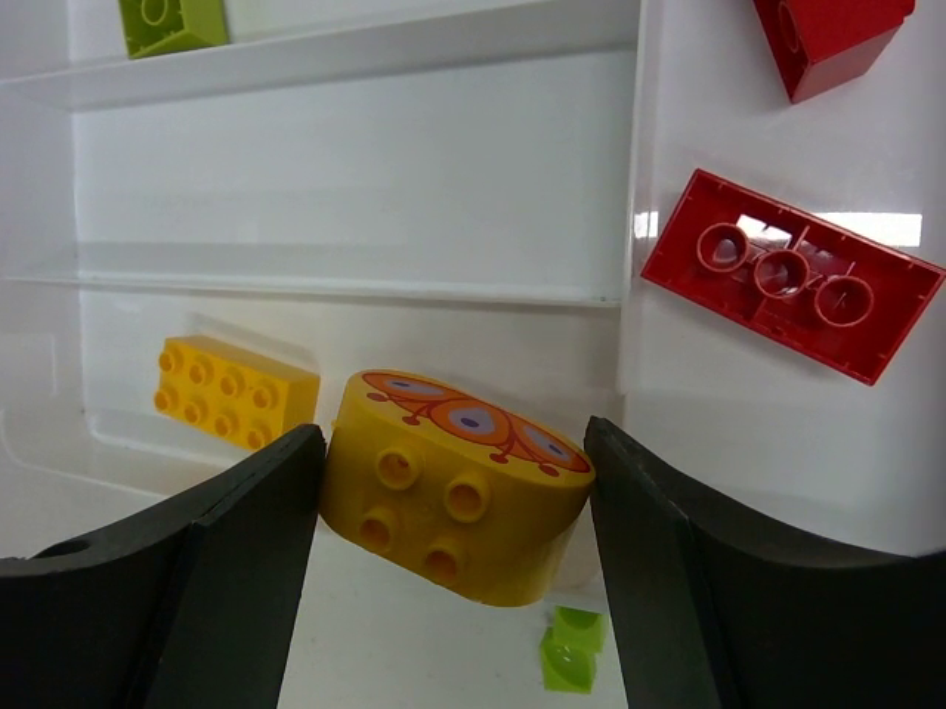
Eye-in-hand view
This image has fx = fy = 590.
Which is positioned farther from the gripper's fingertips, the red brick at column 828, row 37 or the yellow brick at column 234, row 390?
the red brick
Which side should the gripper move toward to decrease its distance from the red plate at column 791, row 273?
right
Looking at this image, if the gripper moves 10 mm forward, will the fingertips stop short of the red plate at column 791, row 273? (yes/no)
yes
